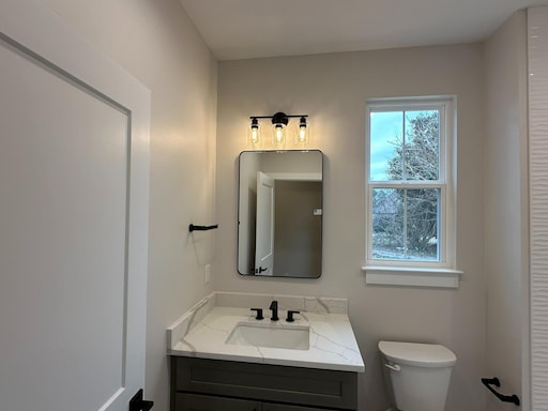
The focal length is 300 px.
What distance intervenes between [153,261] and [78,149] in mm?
683

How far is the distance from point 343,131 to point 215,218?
1085 millimetres

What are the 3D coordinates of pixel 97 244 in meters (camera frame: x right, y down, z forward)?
(-0.49, 0.11, 0.84)

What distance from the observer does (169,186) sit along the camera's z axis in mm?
1475

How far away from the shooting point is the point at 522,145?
160cm

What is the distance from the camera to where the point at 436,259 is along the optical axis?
80.8 inches

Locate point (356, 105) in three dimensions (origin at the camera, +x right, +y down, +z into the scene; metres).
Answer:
(0.57, -0.68, 2.05)

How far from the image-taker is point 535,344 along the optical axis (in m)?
1.56

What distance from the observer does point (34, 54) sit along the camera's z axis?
632 mm

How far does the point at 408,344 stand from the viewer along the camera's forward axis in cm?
191

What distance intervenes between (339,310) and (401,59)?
1733 millimetres

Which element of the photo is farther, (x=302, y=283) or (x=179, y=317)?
(x=302, y=283)

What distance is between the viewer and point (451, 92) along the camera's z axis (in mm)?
1985

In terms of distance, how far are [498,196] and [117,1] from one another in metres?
2.12

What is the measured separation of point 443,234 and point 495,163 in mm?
538

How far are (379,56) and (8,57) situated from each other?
80.1 inches

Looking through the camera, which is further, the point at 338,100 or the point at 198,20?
the point at 338,100

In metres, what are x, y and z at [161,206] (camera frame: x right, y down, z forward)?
(-0.52, 0.00, 1.39)

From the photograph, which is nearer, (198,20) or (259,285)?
(198,20)

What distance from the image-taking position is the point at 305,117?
2.05 metres

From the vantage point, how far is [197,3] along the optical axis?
1.60 meters
